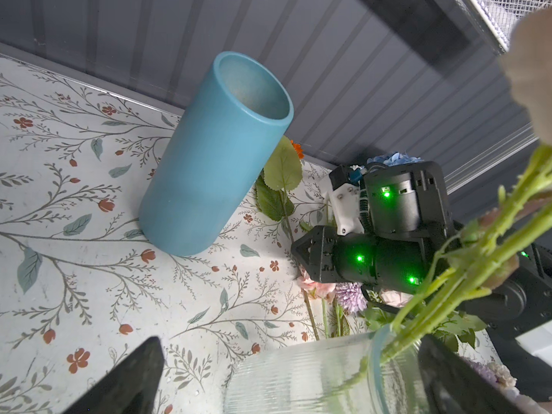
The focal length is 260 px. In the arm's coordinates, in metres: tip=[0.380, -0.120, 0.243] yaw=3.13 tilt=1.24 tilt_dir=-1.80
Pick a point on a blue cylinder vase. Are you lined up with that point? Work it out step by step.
Blue cylinder vase: pixel (239, 113)
Going straight down, the gripper lands at: (157, 406)
Error right in the image ≈ -0.032 m, ignoring height (the point only appears right of the landing spot because of the viewpoint)
Error up in the image ≈ 0.139 m
Image right, in the arm's axes = (cos(yaw), sin(yaw)) = (cos(3.13), sin(3.13)) = (-1.000, 0.012)
Image up, in the arm's axes = (-sin(yaw), cos(yaw)) = (-0.012, -1.000)
Move = error right × image right + error up × image up = -0.032 × (-1.000, 0.012) + 0.139 × (-0.012, -1.000) = (0.030, -0.139) m
Goal = tip + move = (0.380, -0.120) + (0.030, -0.139) = (0.410, -0.259) m
Length of the move = √(0.030² + (-0.139)²) = 0.142 m
Lined up (within 0.02 m)? 0.142 ≥ 0.02, so no
